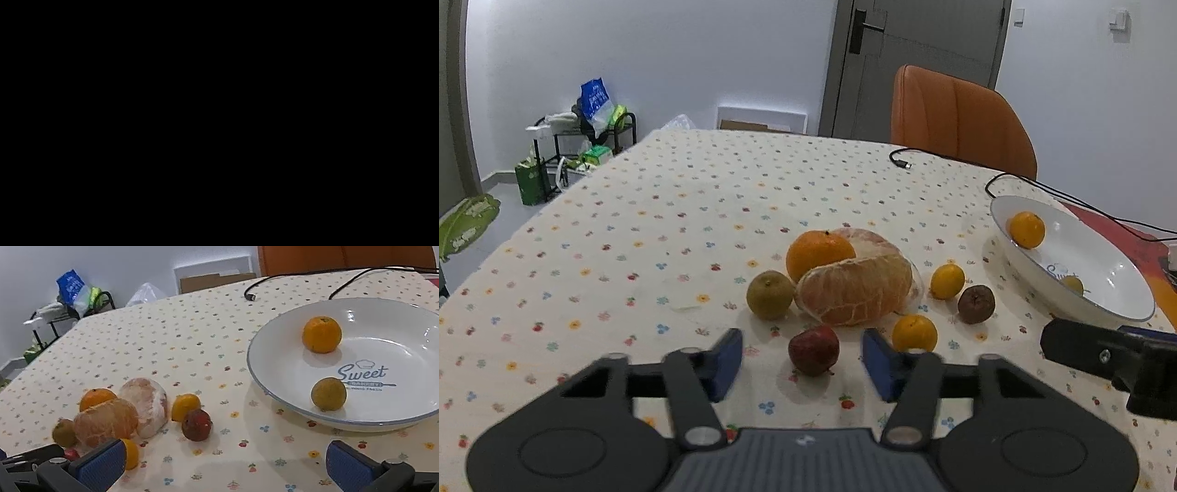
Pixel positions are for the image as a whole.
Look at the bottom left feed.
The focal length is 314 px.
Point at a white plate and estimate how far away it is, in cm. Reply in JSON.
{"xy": [425, 337], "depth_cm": 26.9}
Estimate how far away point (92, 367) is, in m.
0.418
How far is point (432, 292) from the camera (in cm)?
40.0
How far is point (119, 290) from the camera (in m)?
1.915
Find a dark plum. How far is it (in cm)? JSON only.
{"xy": [196, 424], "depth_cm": 24.2}
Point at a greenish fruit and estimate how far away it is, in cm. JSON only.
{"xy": [328, 393], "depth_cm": 22.9}
